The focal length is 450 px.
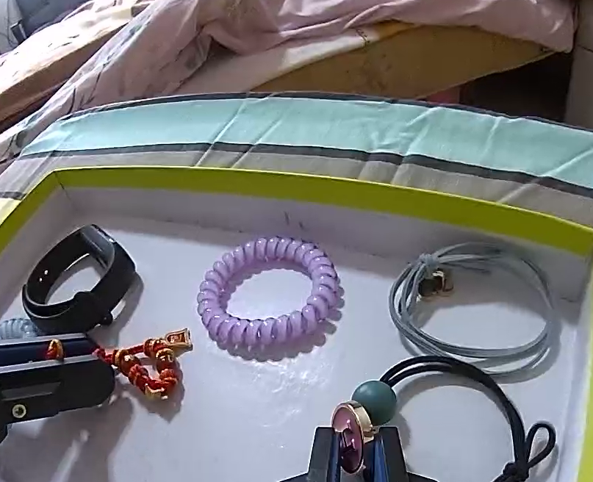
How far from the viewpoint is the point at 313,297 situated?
15.8cm

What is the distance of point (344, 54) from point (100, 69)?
0.394 m

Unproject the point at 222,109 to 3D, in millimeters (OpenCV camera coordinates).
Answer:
(-51, -90, 296)

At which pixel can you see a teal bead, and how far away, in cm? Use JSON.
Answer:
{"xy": [376, 400], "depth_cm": 12.1}

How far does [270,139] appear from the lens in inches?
10.15

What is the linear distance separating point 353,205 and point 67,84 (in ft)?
2.044

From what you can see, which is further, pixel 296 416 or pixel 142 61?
pixel 142 61

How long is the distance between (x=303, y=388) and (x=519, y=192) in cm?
12.9

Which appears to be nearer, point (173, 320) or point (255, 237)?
point (173, 320)

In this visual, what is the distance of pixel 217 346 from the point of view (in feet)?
0.529

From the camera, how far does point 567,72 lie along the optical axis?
1057 mm

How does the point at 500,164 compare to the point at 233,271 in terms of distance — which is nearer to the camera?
the point at 233,271

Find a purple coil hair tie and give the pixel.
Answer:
[271,295]

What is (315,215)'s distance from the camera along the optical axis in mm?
178

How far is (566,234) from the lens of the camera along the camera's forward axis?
12.9 cm

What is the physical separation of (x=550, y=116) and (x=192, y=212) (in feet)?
3.988

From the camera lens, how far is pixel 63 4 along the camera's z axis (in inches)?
78.94

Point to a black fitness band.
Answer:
[80,276]

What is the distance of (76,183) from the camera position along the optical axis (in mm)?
240

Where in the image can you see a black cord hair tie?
(472, 394)

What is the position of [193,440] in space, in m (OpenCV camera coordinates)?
(-0.035, 0.064, 0.136)
